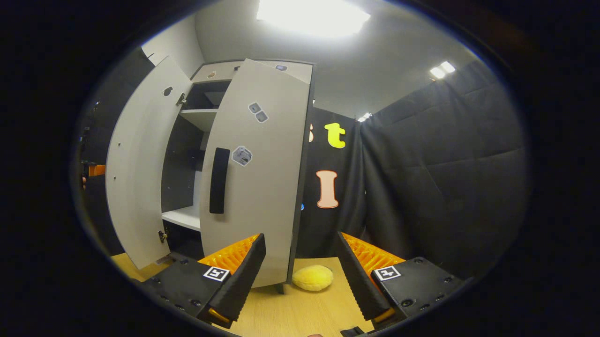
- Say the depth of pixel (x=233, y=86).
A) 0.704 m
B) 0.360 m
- B)
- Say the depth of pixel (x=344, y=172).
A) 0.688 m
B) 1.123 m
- B)
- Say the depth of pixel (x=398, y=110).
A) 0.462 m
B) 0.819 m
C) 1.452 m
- B)
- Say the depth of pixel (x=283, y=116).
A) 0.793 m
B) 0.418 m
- B)
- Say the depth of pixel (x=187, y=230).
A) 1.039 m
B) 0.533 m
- B)
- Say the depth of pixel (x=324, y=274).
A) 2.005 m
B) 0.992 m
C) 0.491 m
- C)
